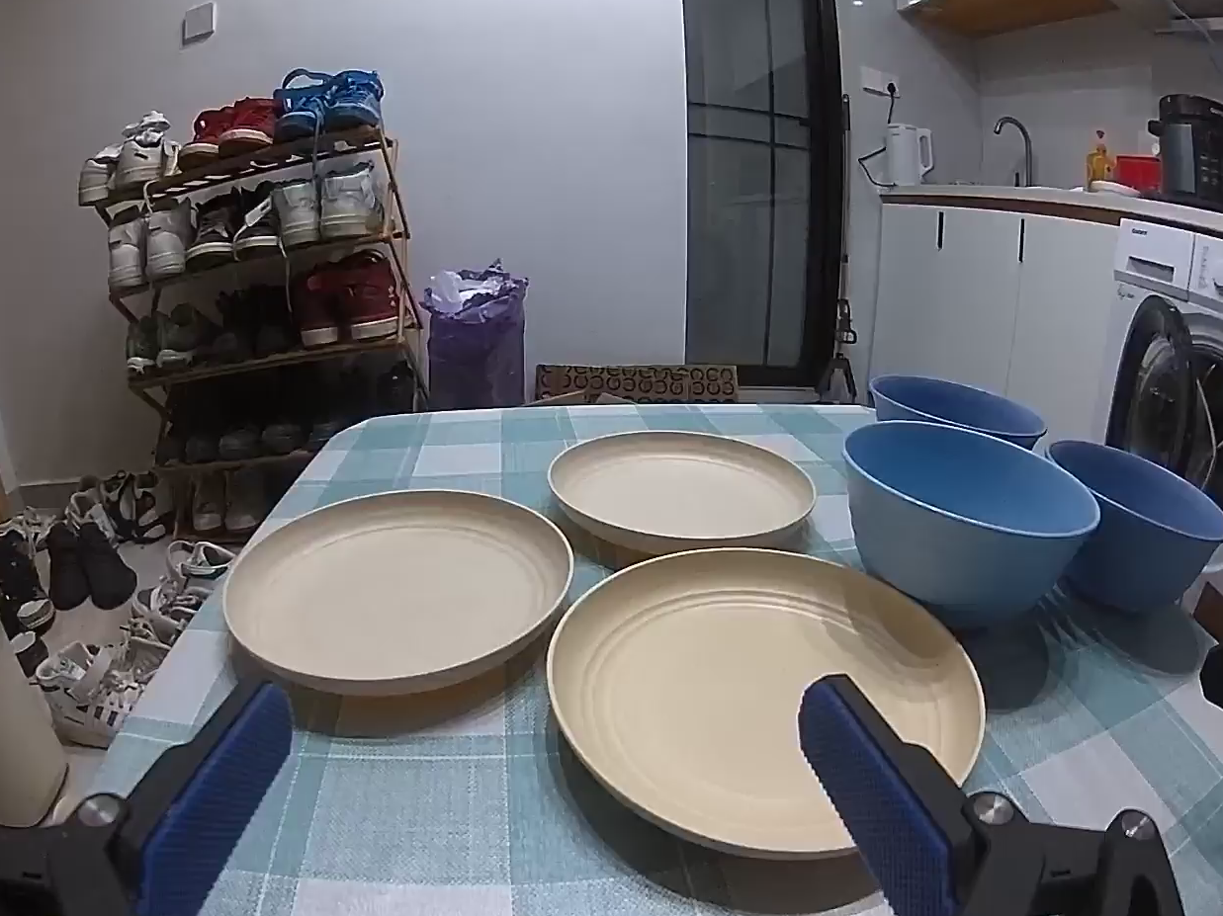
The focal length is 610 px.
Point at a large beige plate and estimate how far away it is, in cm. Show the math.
Position in the image: (647, 490)
Edges: (553, 492), (814, 492)
Size in pixels = 814 - 553 = 261 px
Physical size ≈ 19.5 cm
Depth = focal length · physical size / size in pixels = 610 · 19.5 / 261 = 45.6 cm
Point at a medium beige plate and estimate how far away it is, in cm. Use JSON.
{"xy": [679, 673], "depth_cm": 27.0}
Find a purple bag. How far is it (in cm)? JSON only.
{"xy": [477, 311], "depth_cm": 102.8}
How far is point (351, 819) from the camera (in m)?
0.20
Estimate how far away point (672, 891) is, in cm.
17.5
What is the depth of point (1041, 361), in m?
1.16
